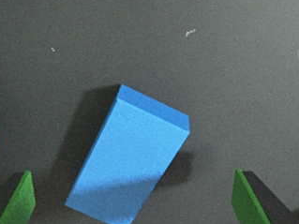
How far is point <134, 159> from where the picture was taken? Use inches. around 4.1in
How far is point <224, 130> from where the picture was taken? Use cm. around 11.0cm
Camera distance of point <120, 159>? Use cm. around 10.3cm
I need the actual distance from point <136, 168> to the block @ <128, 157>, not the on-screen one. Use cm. around 0.4cm
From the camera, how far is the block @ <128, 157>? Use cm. around 10.3cm
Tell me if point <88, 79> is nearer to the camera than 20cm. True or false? true
